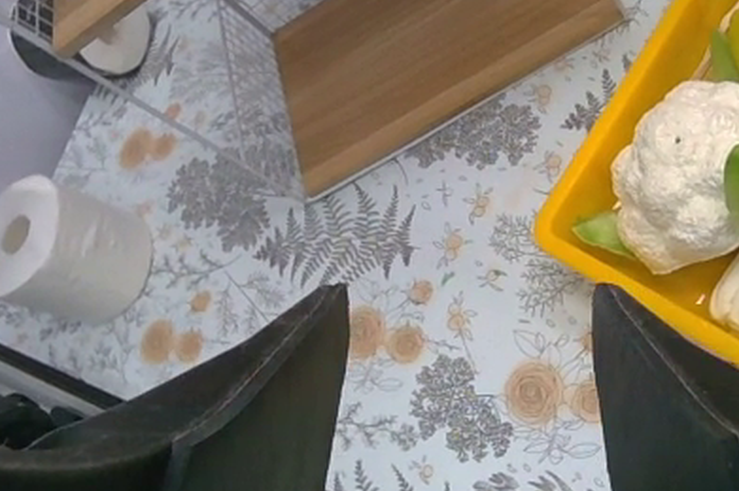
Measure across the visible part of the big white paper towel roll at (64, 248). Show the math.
Real size ≈ 10.7 cm
Endpoints: (47, 311), (79, 193)
Apparent size = √((79 - 47)² + (311 - 193)²) = 122 px
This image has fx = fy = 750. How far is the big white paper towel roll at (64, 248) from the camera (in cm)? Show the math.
Depth = focal length × real size / apparent size = 750 × 10.7 / 122 = 65.8 cm
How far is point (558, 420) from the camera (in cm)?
47.3
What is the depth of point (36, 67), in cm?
78.3
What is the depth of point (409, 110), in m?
0.598
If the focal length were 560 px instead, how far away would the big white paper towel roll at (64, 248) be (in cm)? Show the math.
Depth = focal length × real size / apparent size = 560 × 10.7 / 122 = 49.1 cm
